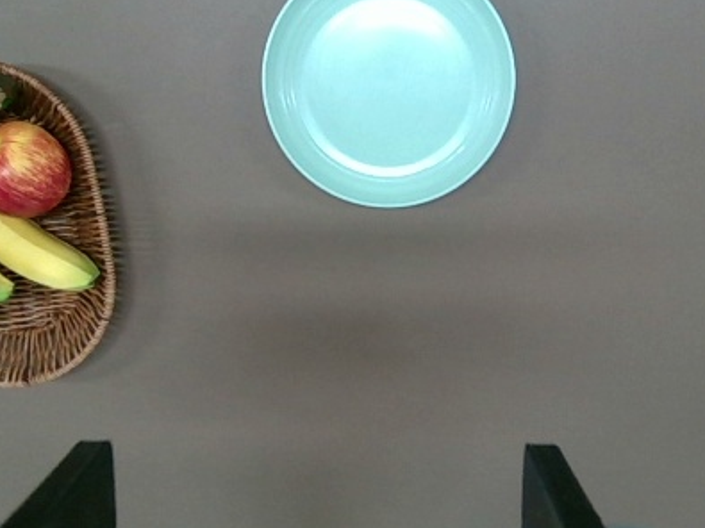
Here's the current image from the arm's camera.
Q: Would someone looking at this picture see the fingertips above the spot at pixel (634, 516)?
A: Yes.
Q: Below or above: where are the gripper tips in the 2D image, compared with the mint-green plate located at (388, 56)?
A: Below.
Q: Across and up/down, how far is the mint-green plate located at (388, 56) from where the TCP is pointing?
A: 29 millimeters to the right; 140 millimeters up.
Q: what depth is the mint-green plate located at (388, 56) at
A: About 552 millimeters.
